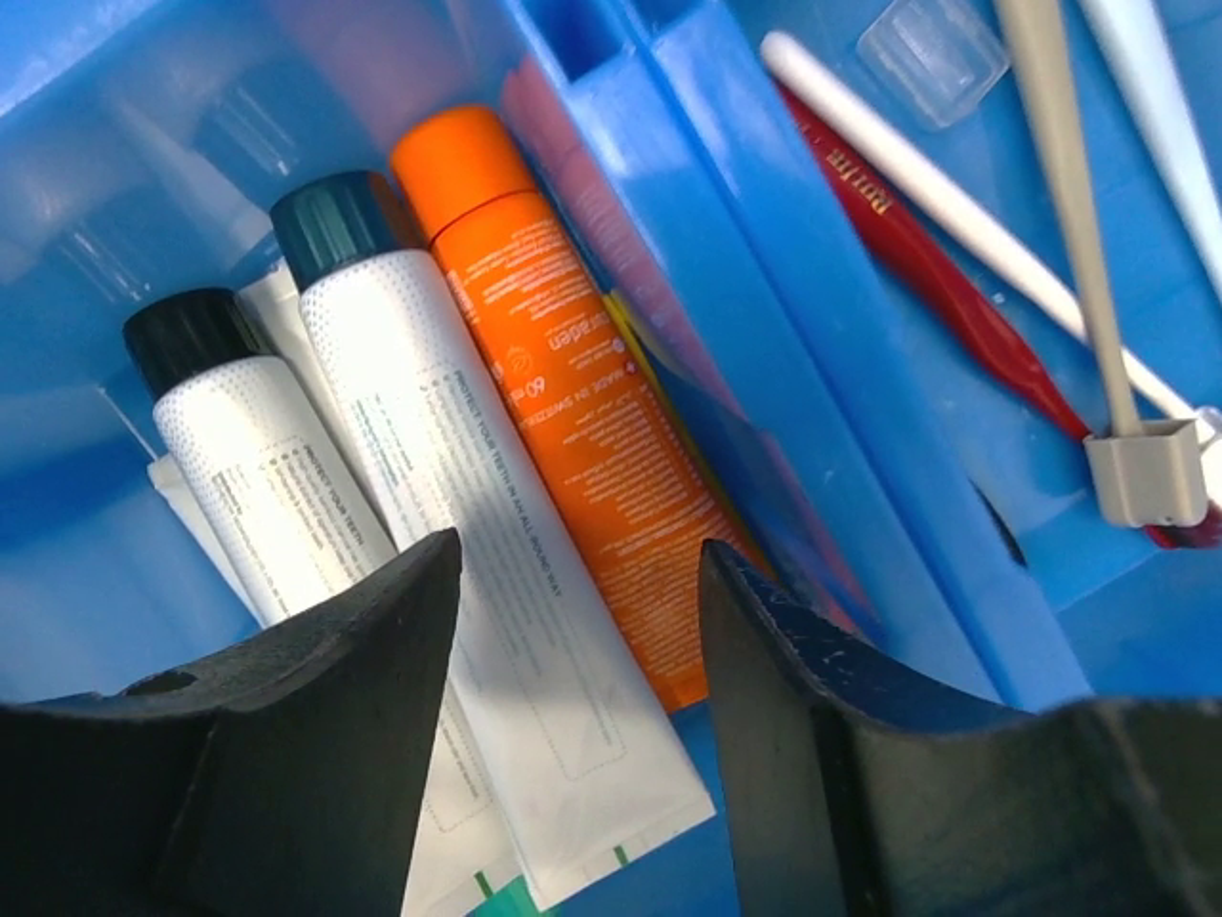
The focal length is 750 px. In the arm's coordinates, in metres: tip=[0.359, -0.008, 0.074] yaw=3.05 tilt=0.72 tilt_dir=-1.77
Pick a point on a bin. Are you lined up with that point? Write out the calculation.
Bin: pixel (159, 119)
Going straight down, the gripper lands at: (574, 523)
Gap right in the picture ≈ -0.061 m
Gap up in the picture ≈ 0.072 m
Picture right, in the arm's axes = (cos(yaw), sin(yaw)) = (cos(3.05), sin(3.05)) = (-0.996, 0.091)
Picture up, in the arm's axes = (-sin(yaw), cos(yaw)) = (-0.091, -0.996)
Move = gap right * picture right + gap up * picture up = -0.061 * (-0.996, 0.091) + 0.072 * (-0.091, -0.996) = (0.054, -0.077) m
New position = tip + move = (0.359, -0.008) + (0.054, -0.077) = (0.413, -0.085) m
Distance to move = sqrt(0.054^2 + (-0.077)^2) = 0.094 m
Lined up (within 0.02 m)? 0.094 >= 0.02, so no
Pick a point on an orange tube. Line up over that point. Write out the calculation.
Orange tube: pixel (634, 501)
Going straight down, the gripper lands at: (574, 523)
Gap right in the picture ≈ 0.014 m
Gap up in the picture ≈ 0.005 m
Picture right, in the arm's axes = (cos(yaw), sin(yaw)) = (cos(3.05), sin(3.05)) = (-0.996, 0.091)
Picture up, in the arm's axes = (-sin(yaw), cos(yaw)) = (-0.091, -0.996)
Move = gap right * picture right + gap up * picture up = 0.014 * (-0.996, 0.091) + 0.005 * (-0.091, -0.996) = (-0.014, -0.004) m
New position = tip + move = (0.359, -0.008) + (-0.014, -0.004) = (0.345, -0.012) m
Distance to move = sqrt((-0.014)^2 + (-0.004)^2) = 0.015 m
Lined up before the move (within 0.02 m)? 0.015 < 0.02, so yes
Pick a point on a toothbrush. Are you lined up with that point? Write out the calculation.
Toothbrush: pixel (1169, 144)
Going straight down, the gripper lands at: (574, 523)
Gap right in the picture ≈ 0.153 m
Gap up in the picture ≈ 0.092 m
Picture right, in the arm's axes = (cos(yaw), sin(yaw)) = (cos(3.05), sin(3.05)) = (-0.996, 0.091)
Picture up, in the arm's axes = (-sin(yaw), cos(yaw)) = (-0.091, -0.996)
Move = gap right * picture right + gap up * picture up = 0.153 * (-0.996, 0.091) + 0.092 * (-0.091, -0.996) = (-0.161, -0.078) m
New position = tip + move = (0.359, -0.008) + (-0.161, -0.078) = (0.198, -0.086) m
Distance to move = sqrt((-0.161)^2 + (-0.078)^2) = 0.179 m
Lined up (within 0.02 m)? 0.179 >= 0.02, so no
